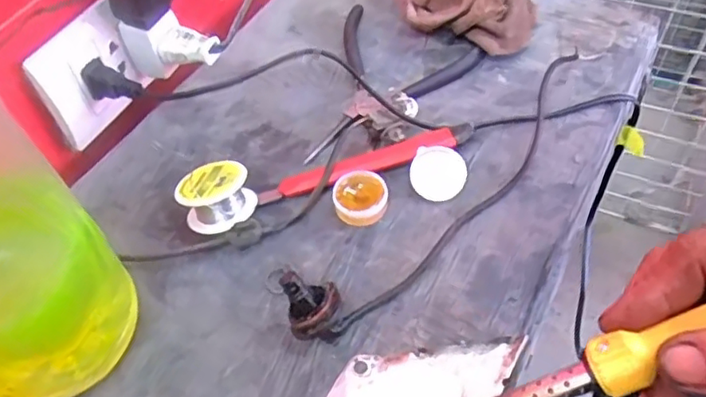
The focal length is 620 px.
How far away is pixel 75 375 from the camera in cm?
31.8

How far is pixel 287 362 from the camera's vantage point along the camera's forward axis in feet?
1.081

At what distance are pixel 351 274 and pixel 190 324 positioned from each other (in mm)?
95

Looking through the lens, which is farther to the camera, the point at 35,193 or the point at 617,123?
the point at 617,123

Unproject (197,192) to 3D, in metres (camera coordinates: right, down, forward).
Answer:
(-0.092, -0.004, 0.363)

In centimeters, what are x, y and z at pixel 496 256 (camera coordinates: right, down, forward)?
(8.2, 3.3, 35.3)

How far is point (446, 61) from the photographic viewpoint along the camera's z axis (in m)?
0.460

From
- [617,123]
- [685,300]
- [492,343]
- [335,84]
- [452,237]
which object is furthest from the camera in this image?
[335,84]

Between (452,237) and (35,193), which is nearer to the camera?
(35,193)

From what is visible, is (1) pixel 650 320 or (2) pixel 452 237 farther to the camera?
(2) pixel 452 237

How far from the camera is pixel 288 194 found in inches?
15.35

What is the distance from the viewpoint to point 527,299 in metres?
0.334

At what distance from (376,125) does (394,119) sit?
14mm

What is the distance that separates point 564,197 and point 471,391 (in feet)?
0.438

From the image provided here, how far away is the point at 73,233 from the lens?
10.46 inches

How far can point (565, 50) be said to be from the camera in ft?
1.500

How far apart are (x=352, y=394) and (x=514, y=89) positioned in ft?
0.805

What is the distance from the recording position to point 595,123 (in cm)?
41.2

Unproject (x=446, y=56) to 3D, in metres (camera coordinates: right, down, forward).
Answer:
(0.071, -0.107, 0.465)

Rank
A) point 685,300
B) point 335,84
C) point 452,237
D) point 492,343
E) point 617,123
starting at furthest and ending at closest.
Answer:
1. point 335,84
2. point 617,123
3. point 452,237
4. point 492,343
5. point 685,300

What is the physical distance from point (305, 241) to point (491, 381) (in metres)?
0.135

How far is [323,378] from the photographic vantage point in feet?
1.058

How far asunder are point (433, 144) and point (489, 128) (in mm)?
46
